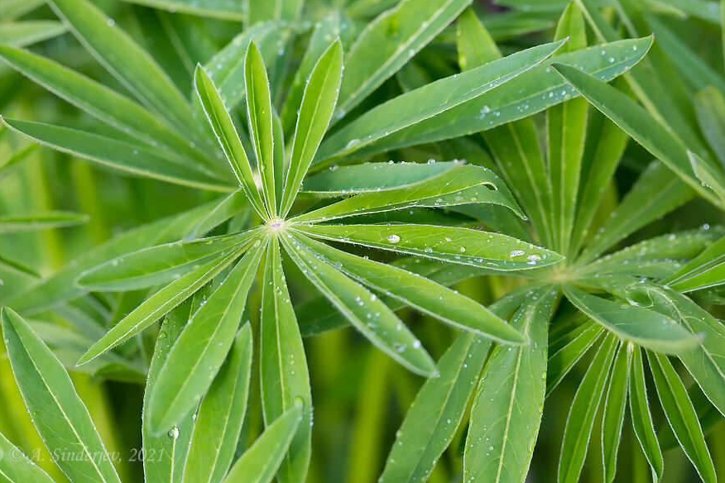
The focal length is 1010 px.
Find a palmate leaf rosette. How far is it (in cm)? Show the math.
Location: (309, 256)
Opposite edges: (82, 359), (499, 181)
Span in the image = sqrt((499 - 82)**2 + (359 - 181)**2) = 453 px
Physical span ~ 12.6 cm
Distance = focal length * physical span / span in the image = 1010 * 12.6 / 453 = 28.1 cm
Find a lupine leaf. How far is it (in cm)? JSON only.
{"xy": [284, 372], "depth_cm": 27.6}
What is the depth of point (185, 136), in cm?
33.8
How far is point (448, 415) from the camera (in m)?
0.29
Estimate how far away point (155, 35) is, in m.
0.41
